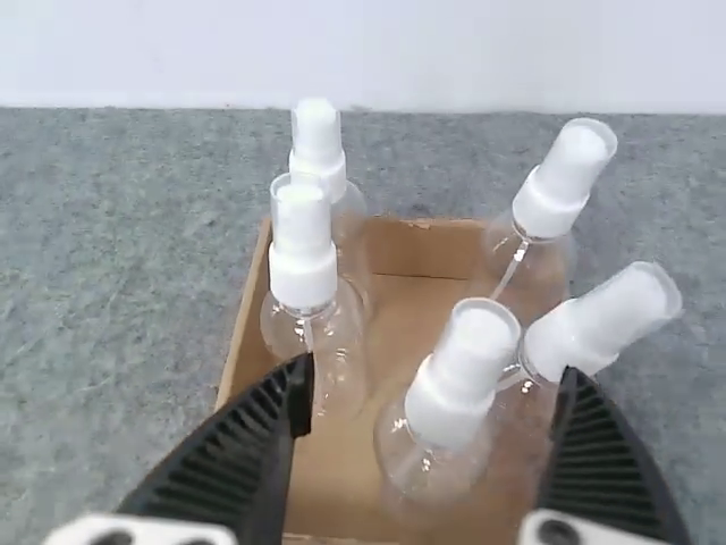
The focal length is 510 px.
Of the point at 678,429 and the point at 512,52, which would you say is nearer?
the point at 678,429

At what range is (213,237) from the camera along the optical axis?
15.55 inches

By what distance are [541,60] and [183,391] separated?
39.0cm

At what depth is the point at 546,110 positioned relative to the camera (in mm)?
485

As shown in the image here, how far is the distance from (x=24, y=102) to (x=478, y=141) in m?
0.426

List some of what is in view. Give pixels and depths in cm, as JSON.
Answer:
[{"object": "box", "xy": [244, 325], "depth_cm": 28.7}]

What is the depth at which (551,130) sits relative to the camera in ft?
1.559

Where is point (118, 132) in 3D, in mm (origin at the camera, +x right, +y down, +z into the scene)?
(-230, -127, 464)

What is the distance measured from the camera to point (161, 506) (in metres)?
0.080

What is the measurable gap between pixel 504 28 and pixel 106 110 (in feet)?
1.199

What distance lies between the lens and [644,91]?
46.5 cm

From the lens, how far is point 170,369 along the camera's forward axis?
335mm

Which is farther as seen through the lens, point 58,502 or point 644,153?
point 644,153

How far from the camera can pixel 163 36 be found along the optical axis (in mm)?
434

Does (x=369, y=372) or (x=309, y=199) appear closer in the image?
(x=309, y=199)

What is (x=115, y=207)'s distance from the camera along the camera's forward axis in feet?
1.363

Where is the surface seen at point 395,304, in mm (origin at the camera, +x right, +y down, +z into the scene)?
(16, 23, 374)

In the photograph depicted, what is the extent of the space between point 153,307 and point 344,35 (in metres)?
0.270
